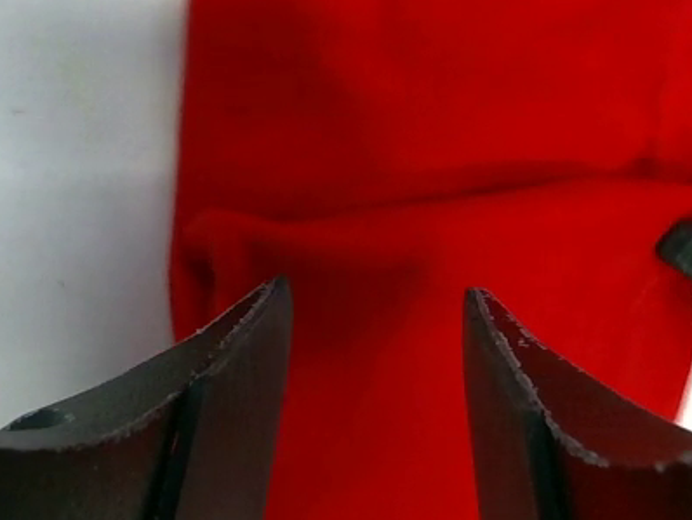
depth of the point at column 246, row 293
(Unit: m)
Estimated at 0.170 m.
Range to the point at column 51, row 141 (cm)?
It's 14.7 cm away.
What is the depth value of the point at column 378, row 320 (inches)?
Roughly 7.5 in.
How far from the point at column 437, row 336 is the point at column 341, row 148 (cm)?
About 6.4 cm apart.
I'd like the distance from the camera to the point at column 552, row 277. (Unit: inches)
About 8.8 in.
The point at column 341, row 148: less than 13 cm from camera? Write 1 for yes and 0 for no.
0
